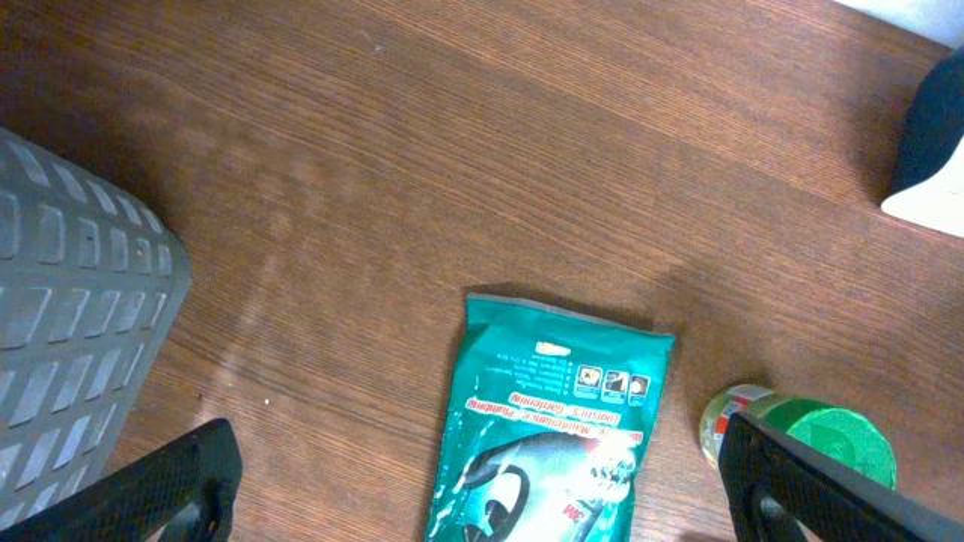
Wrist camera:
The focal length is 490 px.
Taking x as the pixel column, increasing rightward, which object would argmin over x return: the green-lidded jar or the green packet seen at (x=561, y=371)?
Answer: the green packet
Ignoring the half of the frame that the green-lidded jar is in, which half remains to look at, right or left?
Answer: left
